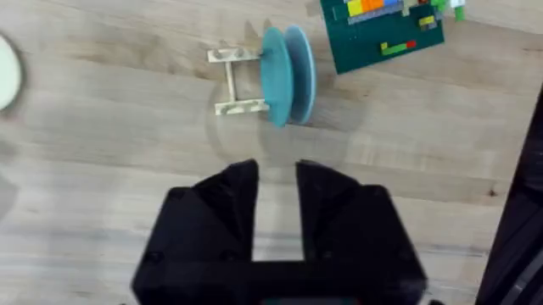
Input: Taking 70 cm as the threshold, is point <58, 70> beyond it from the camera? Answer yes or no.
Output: no
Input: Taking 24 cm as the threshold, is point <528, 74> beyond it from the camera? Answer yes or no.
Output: yes
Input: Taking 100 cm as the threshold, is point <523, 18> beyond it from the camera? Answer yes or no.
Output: no
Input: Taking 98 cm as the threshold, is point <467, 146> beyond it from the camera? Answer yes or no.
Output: no
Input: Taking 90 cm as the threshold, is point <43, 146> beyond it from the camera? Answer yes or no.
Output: no
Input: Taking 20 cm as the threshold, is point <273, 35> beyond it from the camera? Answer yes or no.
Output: yes
